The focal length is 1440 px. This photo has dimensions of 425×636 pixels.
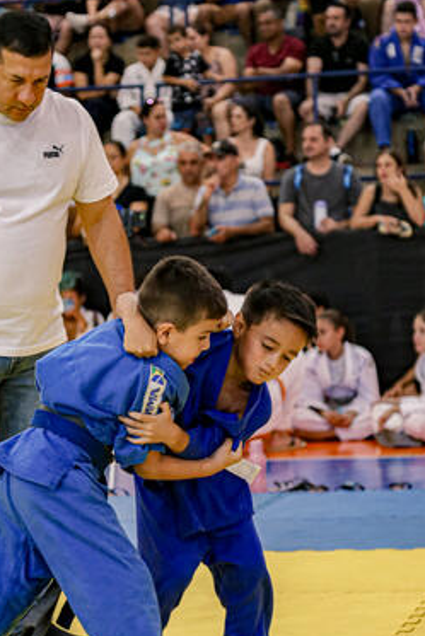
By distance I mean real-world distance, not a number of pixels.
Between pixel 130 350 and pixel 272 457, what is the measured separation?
583 centimetres

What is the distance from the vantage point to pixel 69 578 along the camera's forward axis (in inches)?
140

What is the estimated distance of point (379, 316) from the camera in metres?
10.2

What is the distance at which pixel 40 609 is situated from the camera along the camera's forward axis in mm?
4361

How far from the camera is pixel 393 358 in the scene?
33.2ft

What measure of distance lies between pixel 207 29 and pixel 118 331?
9.78 metres

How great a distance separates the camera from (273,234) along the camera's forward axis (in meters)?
10.5

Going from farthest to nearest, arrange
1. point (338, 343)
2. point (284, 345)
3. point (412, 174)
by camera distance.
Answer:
point (412, 174), point (338, 343), point (284, 345)

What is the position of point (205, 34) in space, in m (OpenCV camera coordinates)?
(-0.06, -2.53, 12.82)

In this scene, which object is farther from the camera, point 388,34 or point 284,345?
point 388,34

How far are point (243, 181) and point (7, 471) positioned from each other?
7312mm

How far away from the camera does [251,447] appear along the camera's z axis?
8.88 meters

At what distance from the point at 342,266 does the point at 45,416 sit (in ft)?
22.1

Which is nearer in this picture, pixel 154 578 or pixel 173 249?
pixel 154 578

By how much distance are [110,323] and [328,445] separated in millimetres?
6146

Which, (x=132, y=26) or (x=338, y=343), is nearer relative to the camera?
(x=338, y=343)

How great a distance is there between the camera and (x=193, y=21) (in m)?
13.1

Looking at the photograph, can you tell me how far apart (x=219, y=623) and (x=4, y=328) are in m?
1.25

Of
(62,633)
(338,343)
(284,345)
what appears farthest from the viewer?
(338,343)

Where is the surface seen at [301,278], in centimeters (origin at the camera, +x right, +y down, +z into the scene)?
(64, -28, 1034)

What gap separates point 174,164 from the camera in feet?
37.0

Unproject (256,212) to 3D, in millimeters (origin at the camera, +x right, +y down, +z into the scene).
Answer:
(331, -789, 10724)

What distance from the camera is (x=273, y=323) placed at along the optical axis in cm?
364
